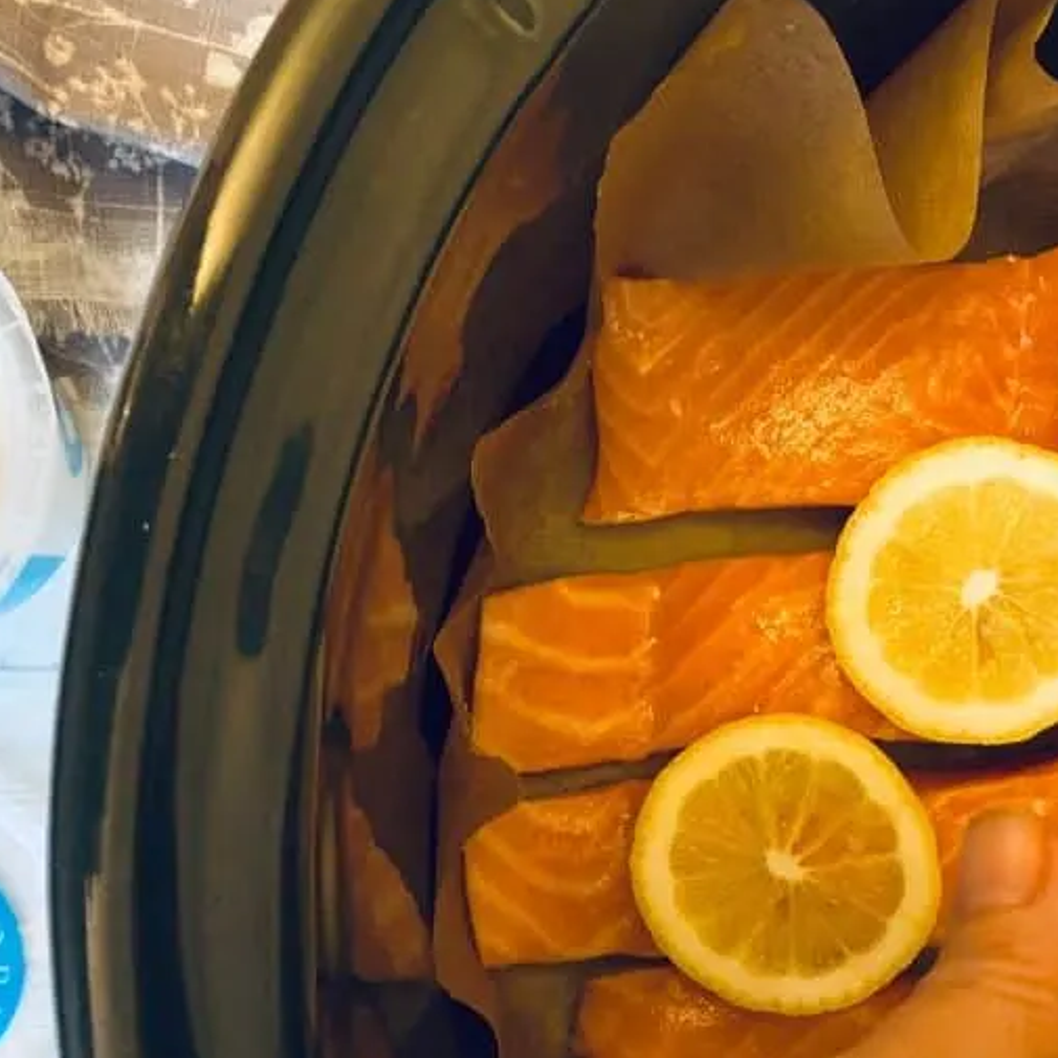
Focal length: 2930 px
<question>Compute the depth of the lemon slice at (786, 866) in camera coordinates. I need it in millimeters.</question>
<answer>About 470 mm</answer>
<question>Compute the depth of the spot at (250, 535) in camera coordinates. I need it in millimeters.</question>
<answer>About 372 mm</answer>
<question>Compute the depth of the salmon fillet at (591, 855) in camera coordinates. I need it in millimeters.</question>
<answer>About 477 mm</answer>
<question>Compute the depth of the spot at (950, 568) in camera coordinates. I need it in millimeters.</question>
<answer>About 476 mm</answer>
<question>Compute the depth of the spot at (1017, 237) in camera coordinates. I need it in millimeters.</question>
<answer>About 492 mm</answer>
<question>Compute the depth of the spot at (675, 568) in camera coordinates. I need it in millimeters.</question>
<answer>About 485 mm</answer>
